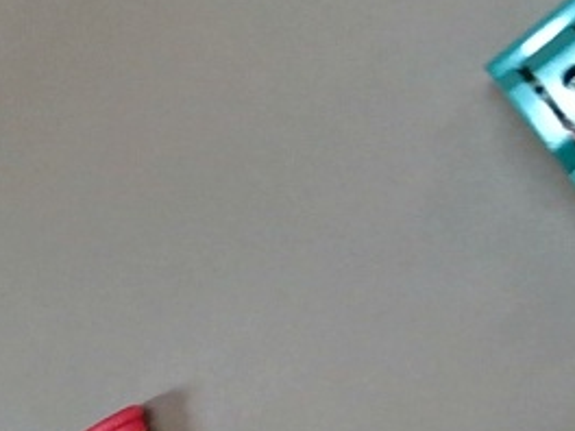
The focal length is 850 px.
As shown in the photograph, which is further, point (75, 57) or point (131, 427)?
point (75, 57)

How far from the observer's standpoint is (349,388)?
0.368 m

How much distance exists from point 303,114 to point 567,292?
0.434ft

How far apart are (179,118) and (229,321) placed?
0.099 meters

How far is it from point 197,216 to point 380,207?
0.090 metres

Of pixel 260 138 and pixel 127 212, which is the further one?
pixel 127 212

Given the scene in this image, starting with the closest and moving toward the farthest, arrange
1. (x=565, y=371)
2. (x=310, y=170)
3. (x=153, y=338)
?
(x=565, y=371)
(x=310, y=170)
(x=153, y=338)

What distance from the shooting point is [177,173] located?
0.404 meters

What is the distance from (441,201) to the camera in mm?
353

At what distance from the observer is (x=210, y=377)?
39.5cm

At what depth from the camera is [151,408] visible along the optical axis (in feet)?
1.342

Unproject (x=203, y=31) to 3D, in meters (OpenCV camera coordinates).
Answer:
(-0.040, -0.086, 0.399)

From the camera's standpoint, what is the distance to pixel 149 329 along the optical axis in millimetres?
409

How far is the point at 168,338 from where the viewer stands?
0.405 m

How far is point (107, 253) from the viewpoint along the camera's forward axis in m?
0.420

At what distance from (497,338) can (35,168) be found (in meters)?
0.248

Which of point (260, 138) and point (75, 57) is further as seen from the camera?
point (75, 57)

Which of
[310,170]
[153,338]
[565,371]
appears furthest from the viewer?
[153,338]

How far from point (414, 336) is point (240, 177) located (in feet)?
0.348

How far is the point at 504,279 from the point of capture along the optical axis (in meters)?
0.343

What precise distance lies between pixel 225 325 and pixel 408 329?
8.7 centimetres

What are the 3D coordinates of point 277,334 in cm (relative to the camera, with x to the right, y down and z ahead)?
(-0.5, 5.4, 38.2)

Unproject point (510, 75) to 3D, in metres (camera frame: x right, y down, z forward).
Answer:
(0.078, -0.049, 0.309)
